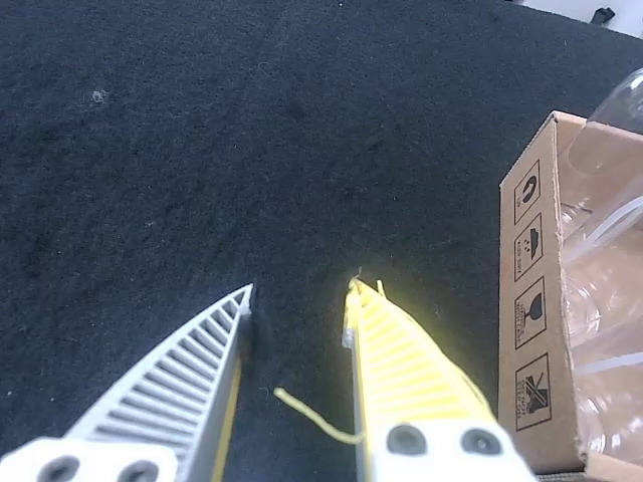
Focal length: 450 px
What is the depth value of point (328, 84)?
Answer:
Somewhere near 261 millimeters.
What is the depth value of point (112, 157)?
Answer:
Somewhere near 216 millimeters.
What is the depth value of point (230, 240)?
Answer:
Somewhere near 192 millimeters.
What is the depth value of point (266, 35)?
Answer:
Somewhere near 287 millimeters.
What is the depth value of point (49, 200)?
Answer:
Somewhere near 198 millimeters.
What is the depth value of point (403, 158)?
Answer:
Somewhere near 229 millimeters.
